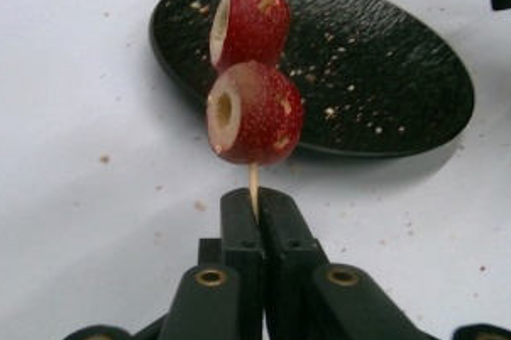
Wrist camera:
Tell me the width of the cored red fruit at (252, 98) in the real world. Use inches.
roughly 0.9in

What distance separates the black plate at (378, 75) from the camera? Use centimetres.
roughly 24.6cm

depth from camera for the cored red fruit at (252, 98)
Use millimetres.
roughly 82mm

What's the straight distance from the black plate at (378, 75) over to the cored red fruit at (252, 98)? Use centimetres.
roughly 20.3cm

